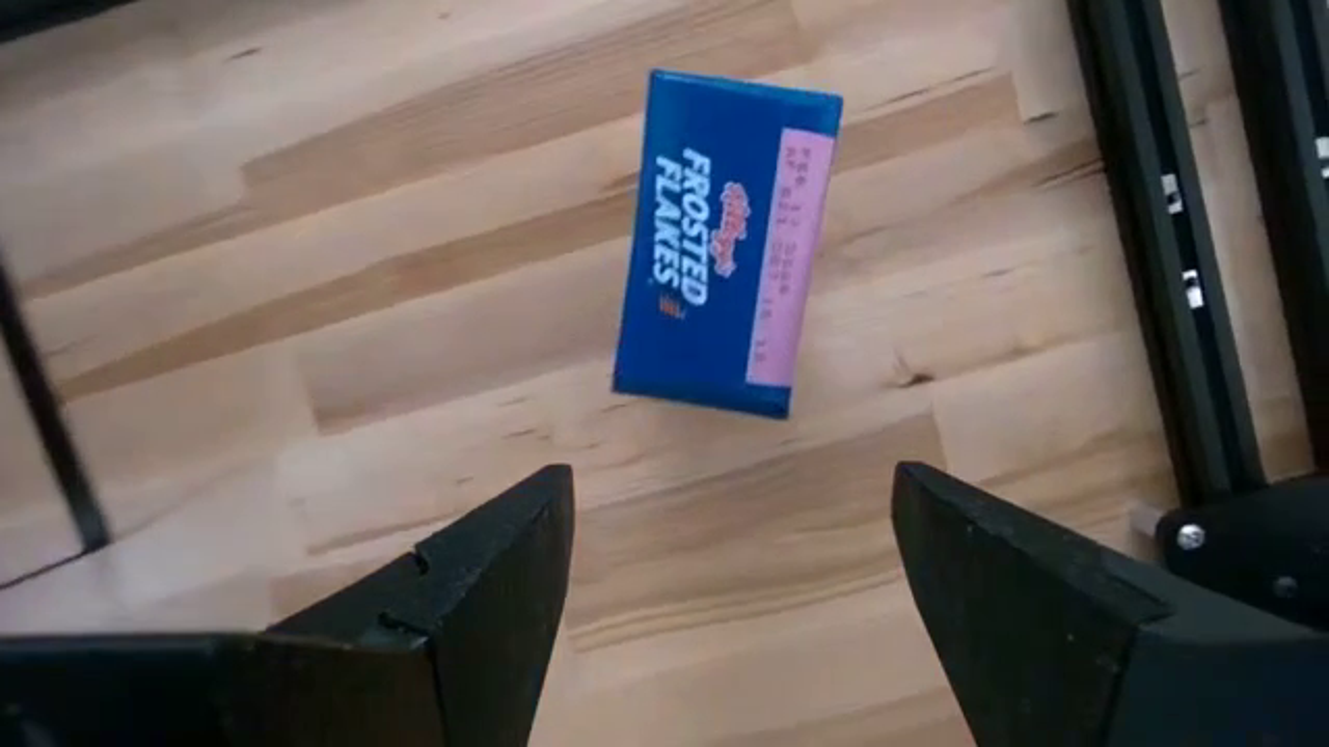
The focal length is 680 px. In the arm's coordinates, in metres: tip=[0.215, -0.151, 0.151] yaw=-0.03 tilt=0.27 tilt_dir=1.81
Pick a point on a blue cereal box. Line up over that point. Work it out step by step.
Blue cereal box: pixel (740, 135)
Where the gripper would land: (735, 379)
Offset right in the picture ≈ -0.002 m
Offset up in the picture ≈ 0.065 m
Picture right, in the arm's axes = (cos(yaw), sin(yaw)) = (cos(-0.03), sin(-0.03)) = (1.000, -0.030)
Picture up, in the arm's axes = (-sin(yaw), cos(yaw)) = (0.030, 1.000)
Move = offset right × picture right + offset up × picture up = -0.002 × (1.000, -0.030) + 0.065 × (0.030, 1.000) = (0.000, 0.065) m
Goal = tip + move = (0.215, -0.151) + (0.000, 0.065) = (0.215, -0.086) m
Length of the move = √(0.000² + 0.065²) = 0.065 m
Lined up already (within 0.02 m)? 0.065 ≥ 0.02, so no
